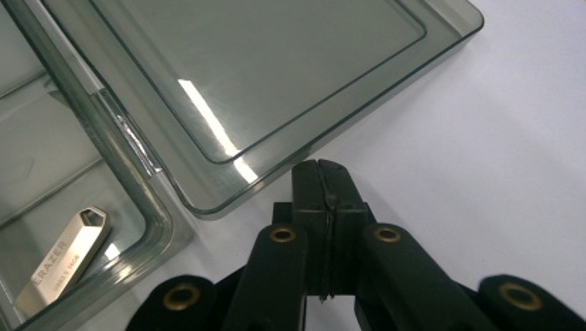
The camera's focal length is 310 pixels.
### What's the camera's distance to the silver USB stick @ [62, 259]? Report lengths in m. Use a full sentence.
From the viewpoint of this photo, the silver USB stick @ [62, 259] is 0.101 m away.

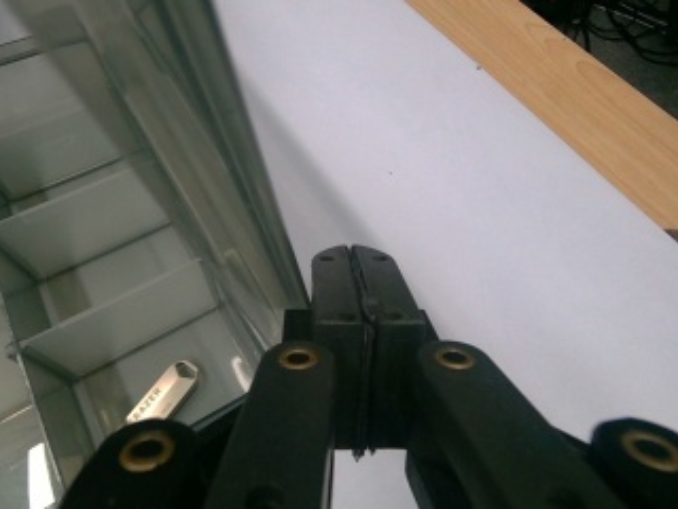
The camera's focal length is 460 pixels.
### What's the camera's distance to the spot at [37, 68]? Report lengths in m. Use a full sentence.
From the viewpoint of this photo, the spot at [37, 68] is 0.209 m away.

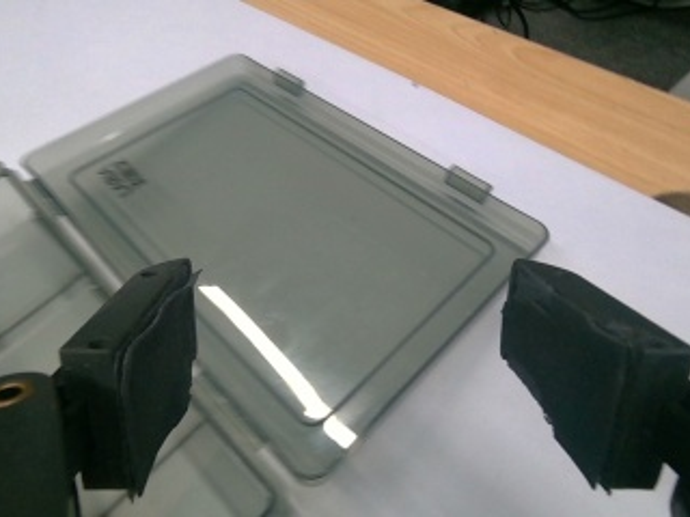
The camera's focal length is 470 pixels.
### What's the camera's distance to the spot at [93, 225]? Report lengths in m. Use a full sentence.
From the viewpoint of this photo, the spot at [93, 225] is 0.228 m away.

